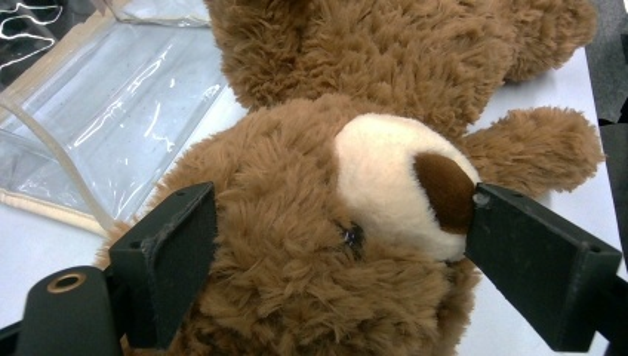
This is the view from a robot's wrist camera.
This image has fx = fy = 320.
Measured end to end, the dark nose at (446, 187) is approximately 0.9 inches.
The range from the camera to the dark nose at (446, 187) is 3.4 inches.
